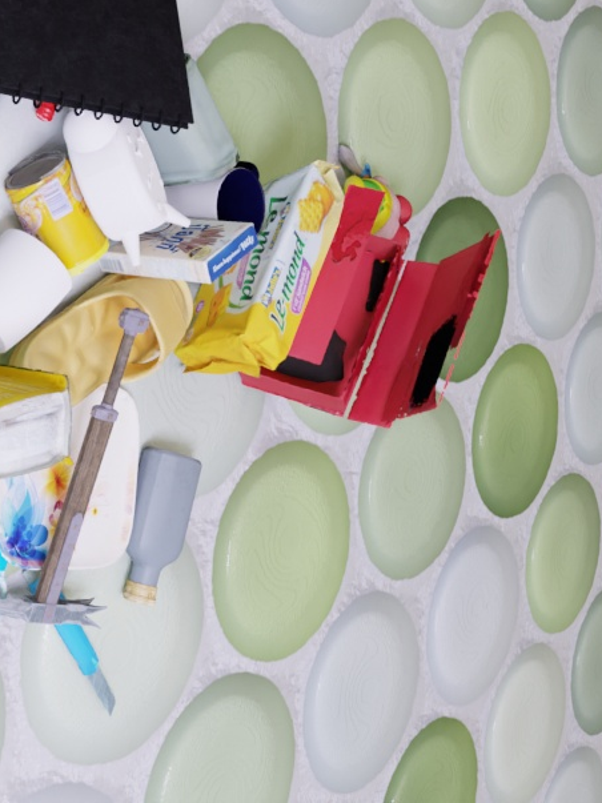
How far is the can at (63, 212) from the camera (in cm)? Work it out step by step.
Opposite edges: (27, 159), (82, 272)
Actual size: about 12.0 cm
Apparent size = sqrt((82 - 27)^2 + (272 - 159)^2) = 126 px
Focal length: about 1220 px
Depth = focal length * actual size / apparent size = 1220 * 12.0 / 126 = 116.2 cm
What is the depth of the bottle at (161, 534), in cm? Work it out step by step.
Opposite edges: (171, 450), (146, 602)
Actual size: about 16.3 cm
Apparent size = sqrt((171 - 146)^2 + (602 - 450)^2) = 154 px
Depth = focal length * actual size / apparent size = 1220 * 16.3 / 154 = 129.1 cm
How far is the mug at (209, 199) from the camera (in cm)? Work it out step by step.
Opposite edges: (166, 195), (264, 195)
Actual size: about 10.3 cm
Apparent size = 264 - 166 = 98 px
Depth = focal length * actual size / apparent size = 1220 * 10.3 / 98 = 128.2 cm
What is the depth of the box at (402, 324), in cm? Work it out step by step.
Opposite edges: (267, 393), (498, 230)
Actual size: about 31.1 cm
Apparent size = sqrt((498 - 267)^2 + (393 - 230)^2) = 283 px
Depth = focal length * actual size / apparent size = 1220 * 31.1 / 283 = 134.1 cm
